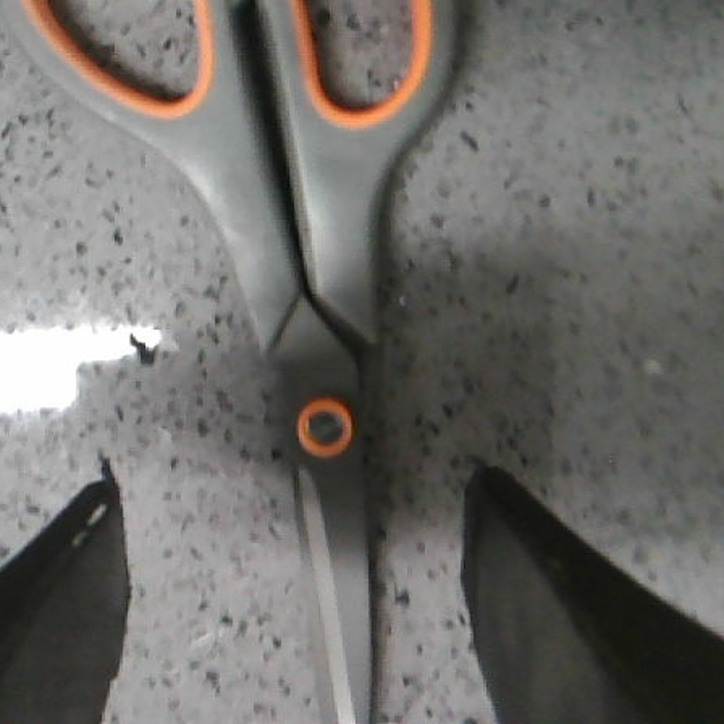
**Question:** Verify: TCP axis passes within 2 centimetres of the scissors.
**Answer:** No.

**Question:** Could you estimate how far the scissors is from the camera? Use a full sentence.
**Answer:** The z-distance from the camera to the scissors is 14.8 centimetres.

